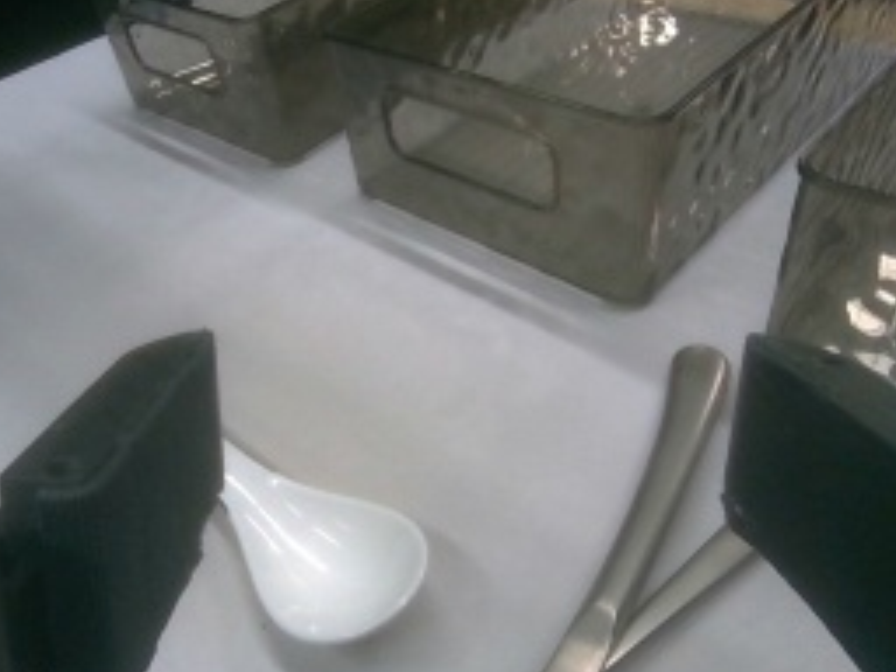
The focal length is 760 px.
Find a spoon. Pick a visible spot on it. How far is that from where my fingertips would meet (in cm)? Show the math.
Where the fingertips would meet: pixel (465, 370), depth ≈ 11.2 cm
Spoon: pixel (330, 547), depth ≈ 22.1 cm
Ahead = object depth − fingertip depth = 22.1 − 11.2 = 10.9 cm
Right of the fingertips ≈ -3.0 cm
Down from the fingertips ≈ 5.8 cm
Total distance = √(ahead² + right² + down²) = √(10.9² + (-3.0)² + 5.8²) = 12.7 cm
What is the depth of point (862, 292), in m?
0.20
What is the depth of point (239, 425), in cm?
26.1
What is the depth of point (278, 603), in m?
0.21
